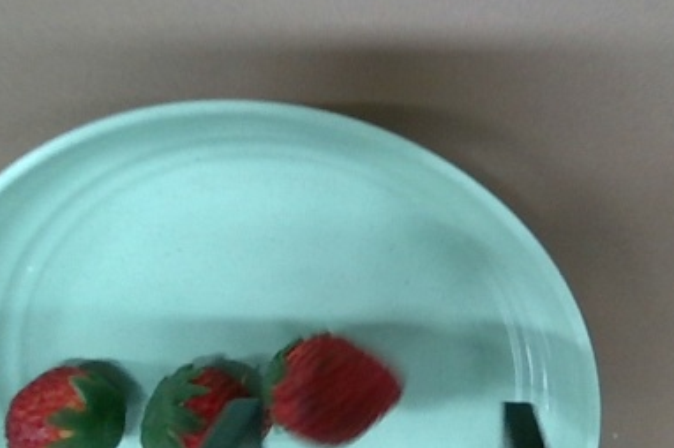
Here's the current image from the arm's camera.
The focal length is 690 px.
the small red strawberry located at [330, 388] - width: 1.2 inches
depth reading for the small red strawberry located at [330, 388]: 7.2 inches
